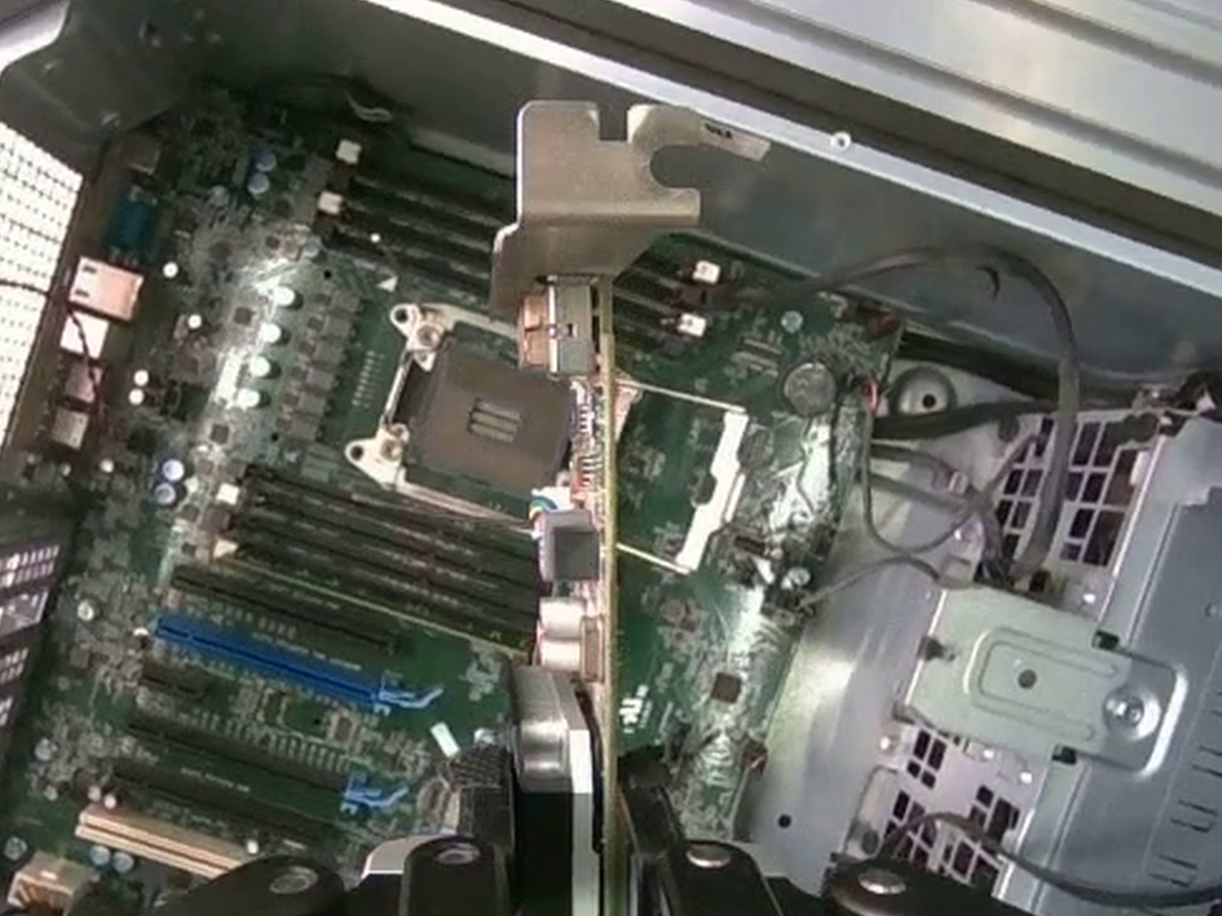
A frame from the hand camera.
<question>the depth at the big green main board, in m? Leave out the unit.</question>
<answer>0.388</answer>
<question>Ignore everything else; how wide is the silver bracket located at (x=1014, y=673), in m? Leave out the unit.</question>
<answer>0.047</answer>
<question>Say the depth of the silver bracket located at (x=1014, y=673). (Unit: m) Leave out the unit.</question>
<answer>0.316</answer>
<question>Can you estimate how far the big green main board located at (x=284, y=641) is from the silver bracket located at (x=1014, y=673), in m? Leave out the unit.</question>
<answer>0.261</answer>
